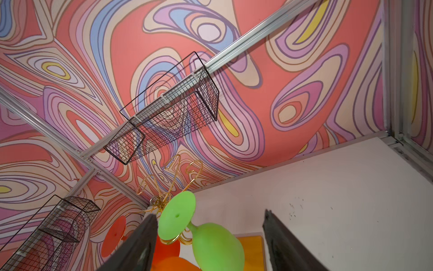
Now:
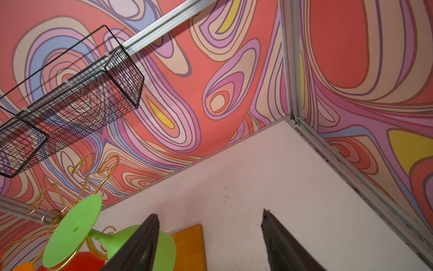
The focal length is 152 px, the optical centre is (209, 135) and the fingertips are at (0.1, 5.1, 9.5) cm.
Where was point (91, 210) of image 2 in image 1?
[188, 203]
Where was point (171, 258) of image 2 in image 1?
[239, 261]
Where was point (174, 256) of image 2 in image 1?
[242, 260]
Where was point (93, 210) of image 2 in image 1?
[190, 204]
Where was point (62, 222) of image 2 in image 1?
[166, 207]
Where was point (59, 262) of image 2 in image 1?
[171, 238]
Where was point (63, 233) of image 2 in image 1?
[168, 216]
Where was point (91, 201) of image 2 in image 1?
[186, 196]
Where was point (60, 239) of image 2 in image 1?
[167, 221]
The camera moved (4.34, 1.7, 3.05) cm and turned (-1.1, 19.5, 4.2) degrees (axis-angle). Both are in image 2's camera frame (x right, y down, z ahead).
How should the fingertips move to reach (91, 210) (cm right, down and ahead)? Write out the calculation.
In image 1: (188, 203)
Lens distortion: small
Without the rotation = (188, 203) rotated by (1.1, -19.5, -4.2) degrees = (137, 210)
Parallax in x = 137 - 91 = 46 px
Pixels from centre = 137 - 209 = -72 px
Depth = (focal length * move right - pixels from centre * move ahead) / parallax = (152 * 4.34 - (-72) * 3.05) / 46 = (659.68 - (-219.6)) / 46 = 879.28 / 46 = 19.1 cm
Right of the camera: about -14.8 cm
Down from the camera: about 8.8 cm
From the fingertips = (right, down, depth) - fingertips = (-14.8, 8.8, 19.1) - (0.1, 5.1, 9.5) = (-14.9, 3.7, 9.6) cm
Between the fingers? no
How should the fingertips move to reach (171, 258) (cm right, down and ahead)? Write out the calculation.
In image 1: (239, 261)
Lens distortion: small
Without the rotation = (239, 261) rotated by (1.1, -19.5, -4.2) degrees = (196, 253)
Parallax in x = 196 - 171 = 25 px
Pixels from centre = 196 - 209 = -13 px
Depth = (focal length * move right - pixels from centre * move ahead) / parallax = (152 * 4.34 - (-13) * 3.05) / 25 = (659.68 - (-39.65)) / 25 = 699.33 / 25 = 28.0 cm
Right of the camera: about -6.9 cm
Down from the camera: about 21.1 cm
From the fingertips = (right, down, depth) - fingertips = (-6.9, 21.1, 28.0) - (0.1, 5.1, 9.5) = (-7.0, 16.0, 18.5) cm
Between the fingers? no
